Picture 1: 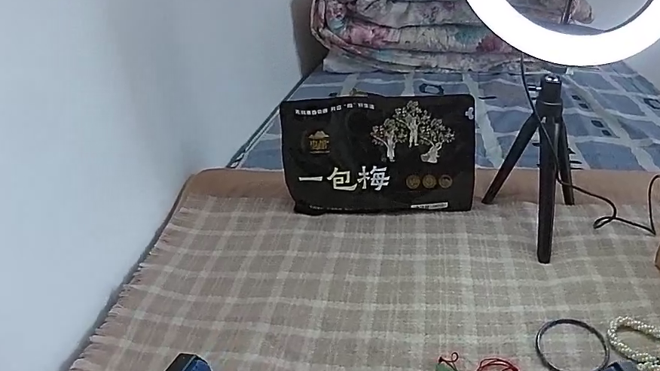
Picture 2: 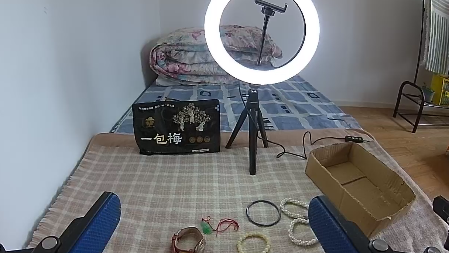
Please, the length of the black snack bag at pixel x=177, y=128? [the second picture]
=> Around 9.3 inches long.
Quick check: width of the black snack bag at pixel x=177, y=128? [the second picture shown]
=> I'd estimate 5.8 inches.
